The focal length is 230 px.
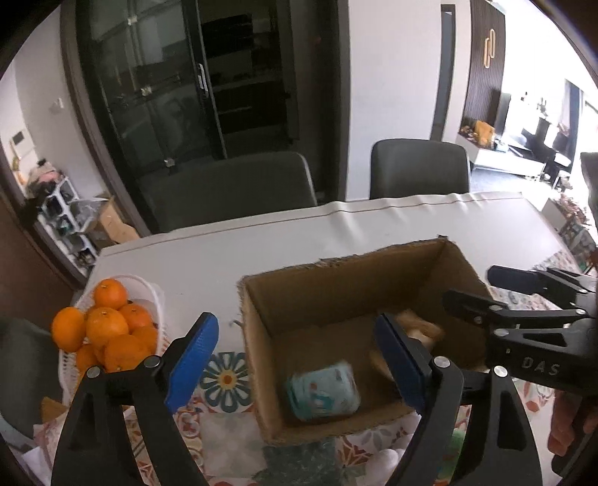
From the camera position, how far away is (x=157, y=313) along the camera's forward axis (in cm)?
26.5

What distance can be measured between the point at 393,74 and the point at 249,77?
2206 millimetres

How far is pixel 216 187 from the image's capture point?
0.466m

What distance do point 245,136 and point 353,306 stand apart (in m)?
2.927

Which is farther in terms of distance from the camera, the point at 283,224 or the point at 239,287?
the point at 283,224

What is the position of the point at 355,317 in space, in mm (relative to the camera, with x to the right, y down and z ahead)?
(85, 91, 316)

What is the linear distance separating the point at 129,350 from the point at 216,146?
1.276m

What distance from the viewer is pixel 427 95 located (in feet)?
3.171

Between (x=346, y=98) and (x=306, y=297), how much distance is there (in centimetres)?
117.3

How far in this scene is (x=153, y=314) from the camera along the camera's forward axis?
12.57 inches

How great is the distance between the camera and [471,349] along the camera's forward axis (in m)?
0.191

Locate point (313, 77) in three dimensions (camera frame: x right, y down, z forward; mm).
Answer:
(99, -1043, 1065)

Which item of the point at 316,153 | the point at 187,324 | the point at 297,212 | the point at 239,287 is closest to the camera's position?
the point at 239,287

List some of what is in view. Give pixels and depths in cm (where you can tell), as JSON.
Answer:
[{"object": "pale blue soft packet", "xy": [323, 392]}, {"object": "open cardboard box", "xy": [283, 299], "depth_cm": 24.1}]

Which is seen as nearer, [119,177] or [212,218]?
[212,218]

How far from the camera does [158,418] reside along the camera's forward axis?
0.047 metres

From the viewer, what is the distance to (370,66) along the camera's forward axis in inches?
33.48

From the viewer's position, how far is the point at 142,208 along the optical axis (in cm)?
138.1
